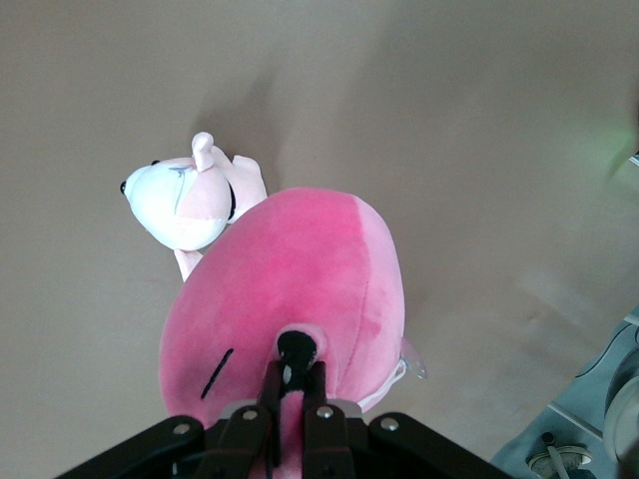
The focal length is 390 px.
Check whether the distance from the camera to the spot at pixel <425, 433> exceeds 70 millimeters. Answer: Yes
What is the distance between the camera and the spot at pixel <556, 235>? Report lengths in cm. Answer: 61.8 centimeters
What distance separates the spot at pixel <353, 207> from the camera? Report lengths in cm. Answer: 24.5 centimeters
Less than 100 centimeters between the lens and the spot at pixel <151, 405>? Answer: Yes
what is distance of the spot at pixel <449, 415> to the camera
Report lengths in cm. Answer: 75.3 centimeters
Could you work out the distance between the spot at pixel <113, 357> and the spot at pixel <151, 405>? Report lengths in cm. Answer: 12.0 centimeters
